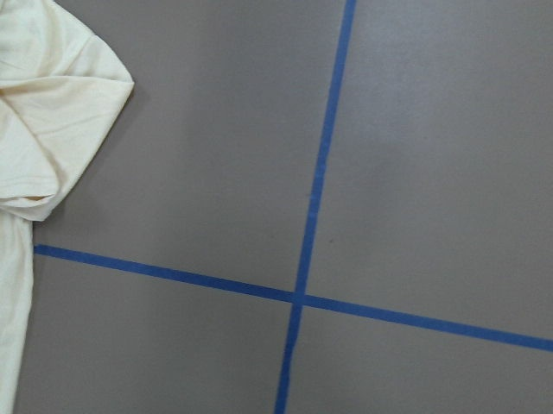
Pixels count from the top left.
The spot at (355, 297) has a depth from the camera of 360 millimetres.
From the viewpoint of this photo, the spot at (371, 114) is 374 millimetres away.
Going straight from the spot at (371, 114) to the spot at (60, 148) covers 304 millimetres.
